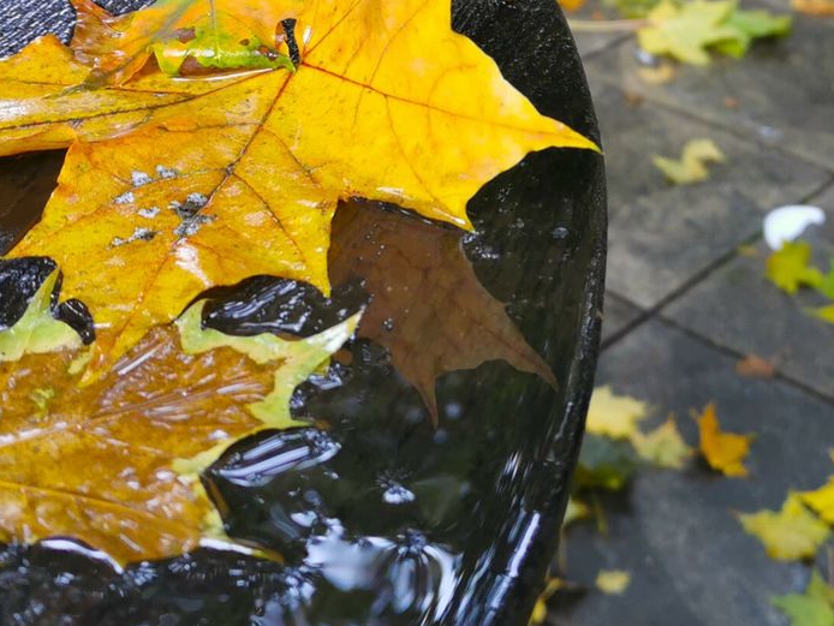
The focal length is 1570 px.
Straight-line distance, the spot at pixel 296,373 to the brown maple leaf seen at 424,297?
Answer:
Approx. 39 millimeters.
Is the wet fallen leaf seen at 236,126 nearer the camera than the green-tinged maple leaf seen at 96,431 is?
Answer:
No.
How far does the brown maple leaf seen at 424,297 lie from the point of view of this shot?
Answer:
Approx. 367 millimeters.
